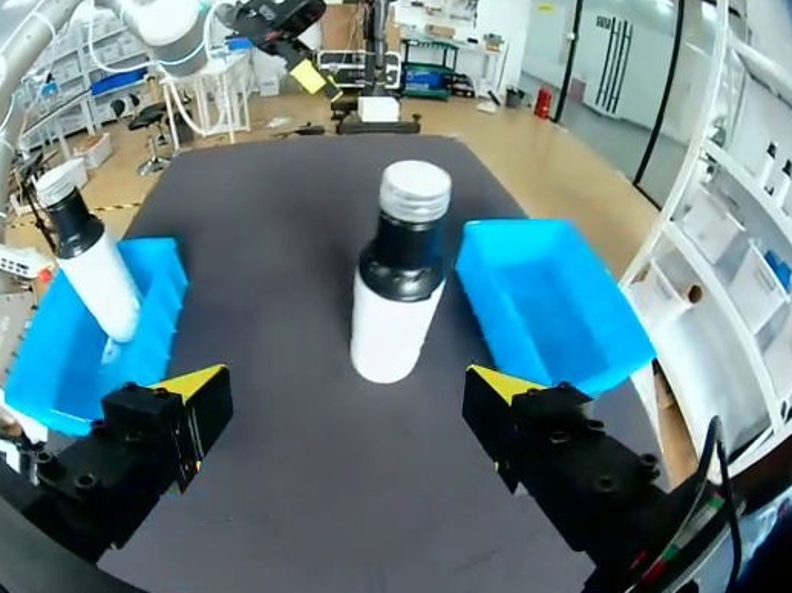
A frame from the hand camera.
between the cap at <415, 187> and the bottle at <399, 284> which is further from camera the bottle
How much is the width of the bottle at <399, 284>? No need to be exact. about 2 inches
